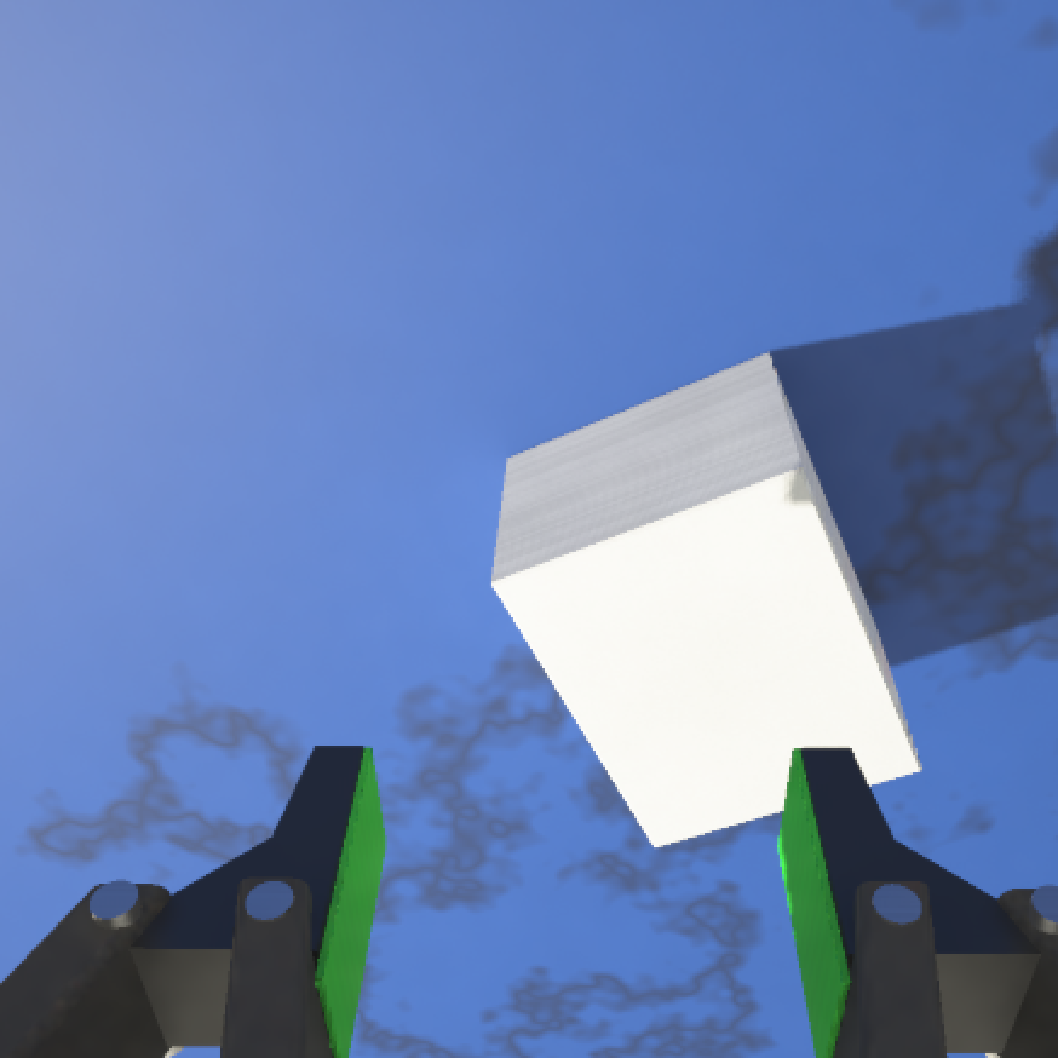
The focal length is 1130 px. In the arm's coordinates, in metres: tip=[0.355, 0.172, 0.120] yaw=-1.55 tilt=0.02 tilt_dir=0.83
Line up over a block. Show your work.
Block: pixel (698, 604)
Spot straight below the gripper: (587, 404)
Error right in the image ~ 0.020 m
Error up in the image ~ -0.015 m
Image right, in the arm's axes = (cos(yaw), sin(yaw)) = (cos(-1.55), sin(-1.55)) = (0.021, -1.000)
Image up, in the arm's axes = (-sin(yaw), cos(yaw)) = (1.000, 0.021)
Move = error right * image right + error up * image up = 0.020 * (0.021, -1.000) + (-0.015) * (1.000, 0.021) = (-0.015, -0.020) m
New position = tip + move = (0.355, 0.172) + (-0.015, -0.020) = (0.340, 0.152) m
Distance to move = sqrt((-0.015)**2 + (-0.020)**2) = 0.025 m
Already lined up (within 0.02 m)? 0.025 >= 0.02, so no
